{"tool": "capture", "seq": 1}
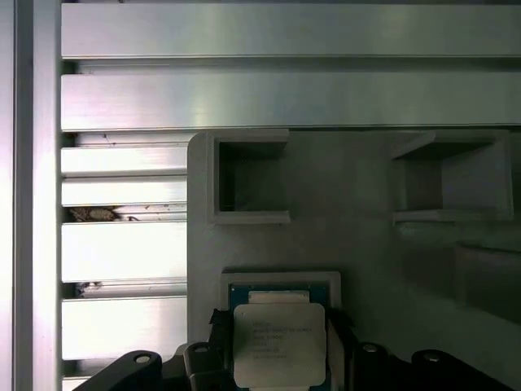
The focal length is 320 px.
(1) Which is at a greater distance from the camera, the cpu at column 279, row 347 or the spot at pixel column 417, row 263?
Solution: The spot at pixel column 417, row 263
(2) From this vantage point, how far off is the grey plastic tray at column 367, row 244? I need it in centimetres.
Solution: 17.0 cm
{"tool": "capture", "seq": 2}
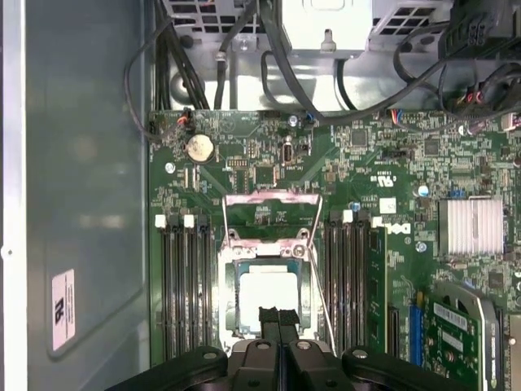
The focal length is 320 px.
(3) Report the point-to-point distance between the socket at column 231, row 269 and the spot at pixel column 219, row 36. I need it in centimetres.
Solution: 18.7 cm
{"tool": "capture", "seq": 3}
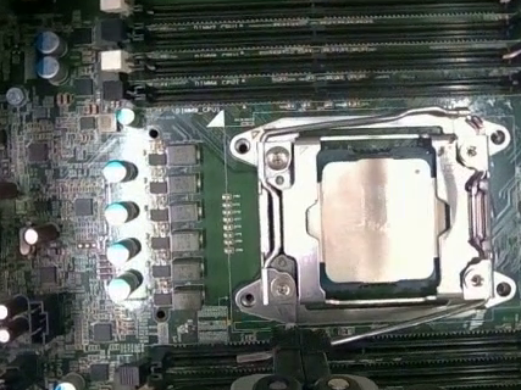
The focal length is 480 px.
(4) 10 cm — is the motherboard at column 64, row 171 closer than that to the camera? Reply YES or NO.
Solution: NO
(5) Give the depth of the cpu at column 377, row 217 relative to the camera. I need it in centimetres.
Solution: 17.2 cm
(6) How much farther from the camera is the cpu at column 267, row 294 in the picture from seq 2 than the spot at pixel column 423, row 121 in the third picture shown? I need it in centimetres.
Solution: 6.9 cm
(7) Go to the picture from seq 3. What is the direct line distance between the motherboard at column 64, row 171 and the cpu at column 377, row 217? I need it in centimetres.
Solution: 11.7 cm
